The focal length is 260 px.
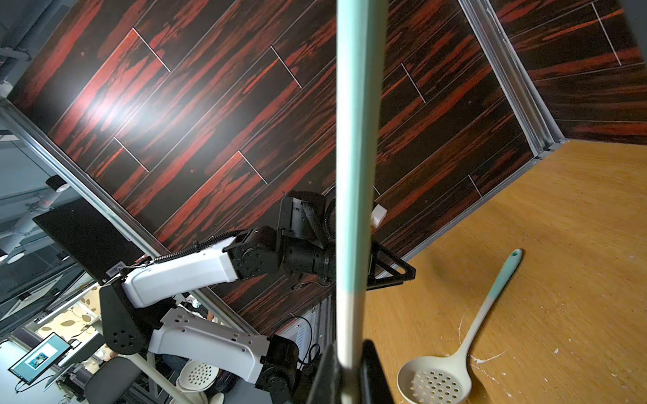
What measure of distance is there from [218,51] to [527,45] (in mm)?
703

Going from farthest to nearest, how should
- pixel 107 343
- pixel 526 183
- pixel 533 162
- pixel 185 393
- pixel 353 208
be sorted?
pixel 185 393 → pixel 533 162 → pixel 526 183 → pixel 107 343 → pixel 353 208

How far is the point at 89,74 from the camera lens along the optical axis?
681 millimetres

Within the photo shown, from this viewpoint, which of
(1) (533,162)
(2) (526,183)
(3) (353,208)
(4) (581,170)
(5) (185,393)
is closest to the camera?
(3) (353,208)

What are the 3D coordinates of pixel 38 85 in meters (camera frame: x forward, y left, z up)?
(0.698, 0.705, 0.267)

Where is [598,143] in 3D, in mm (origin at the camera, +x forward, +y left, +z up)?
(496, -572, 114)

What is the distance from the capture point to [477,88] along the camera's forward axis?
632 millimetres

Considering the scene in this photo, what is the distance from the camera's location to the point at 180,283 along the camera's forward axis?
0.418 meters

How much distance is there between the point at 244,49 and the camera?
2.094ft

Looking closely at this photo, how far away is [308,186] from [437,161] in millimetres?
361

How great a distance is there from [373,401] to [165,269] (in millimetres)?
441

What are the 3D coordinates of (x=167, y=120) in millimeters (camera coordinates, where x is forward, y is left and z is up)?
(696, 398, 194)

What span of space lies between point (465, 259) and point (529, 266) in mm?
125

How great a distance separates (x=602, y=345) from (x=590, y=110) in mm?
458

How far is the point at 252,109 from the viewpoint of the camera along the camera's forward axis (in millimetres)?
674

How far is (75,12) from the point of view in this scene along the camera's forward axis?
2.123 feet

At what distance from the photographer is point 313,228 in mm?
387

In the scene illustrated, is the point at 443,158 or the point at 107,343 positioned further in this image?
the point at 443,158

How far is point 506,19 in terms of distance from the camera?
0.552 metres

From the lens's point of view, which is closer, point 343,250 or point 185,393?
point 343,250

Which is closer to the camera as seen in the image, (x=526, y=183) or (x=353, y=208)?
(x=353, y=208)

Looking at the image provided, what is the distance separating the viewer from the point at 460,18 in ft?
1.947

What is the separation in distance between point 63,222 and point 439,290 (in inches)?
39.56
